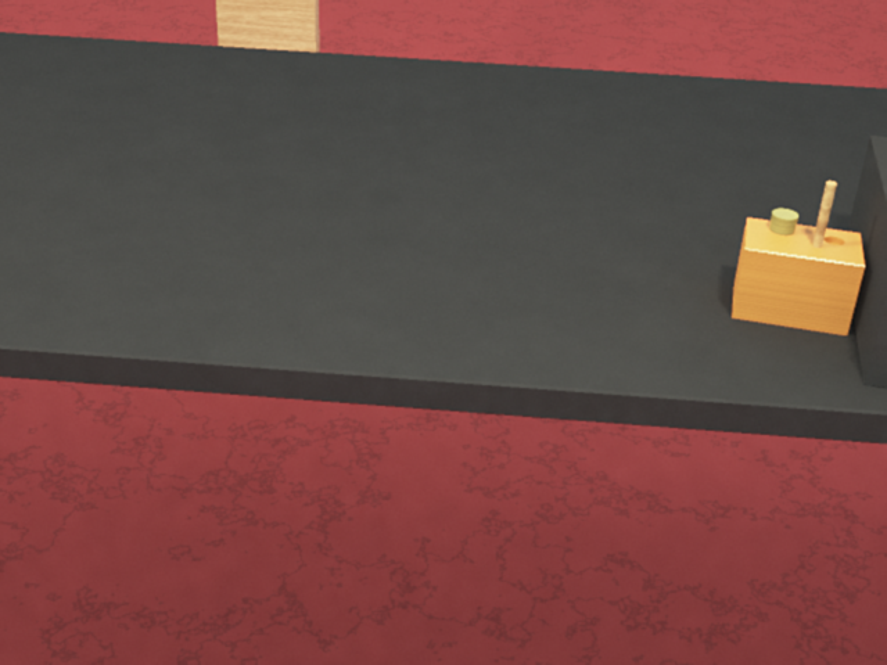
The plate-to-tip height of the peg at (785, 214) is 15 millimetres.
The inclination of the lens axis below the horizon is 31°.
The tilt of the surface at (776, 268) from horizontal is 90°.
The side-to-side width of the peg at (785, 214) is 21 millimetres.
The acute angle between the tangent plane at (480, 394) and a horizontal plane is 90°.
